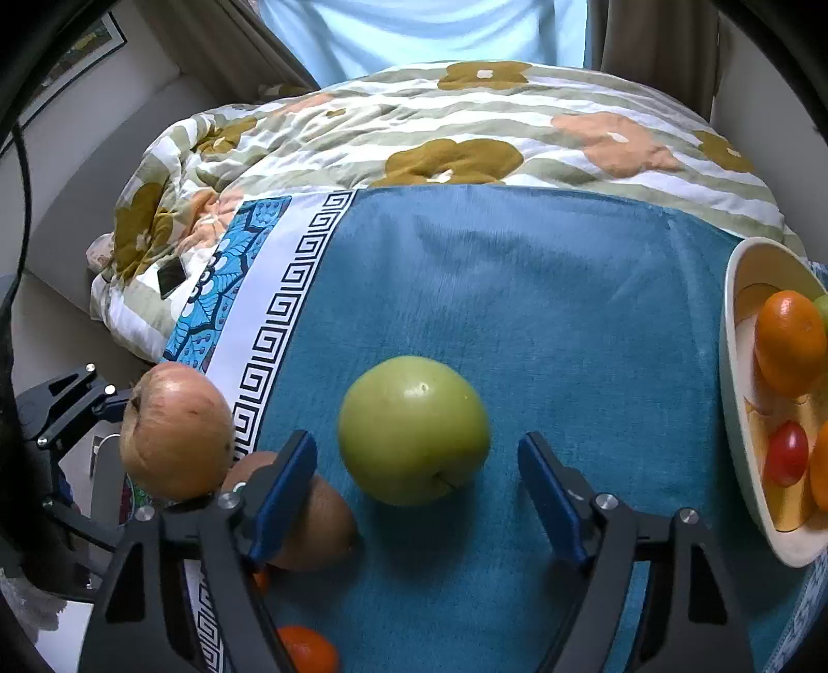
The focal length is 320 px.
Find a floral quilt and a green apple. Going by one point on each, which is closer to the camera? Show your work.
Floral quilt: pixel (414, 125), depth ~ 59.5 cm
Green apple: pixel (414, 430), depth ~ 9.3 cm
Depths: 9.3 < 59.5
Answer: green apple
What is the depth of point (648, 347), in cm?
12.8
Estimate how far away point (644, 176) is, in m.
0.410
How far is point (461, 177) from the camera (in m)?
0.474
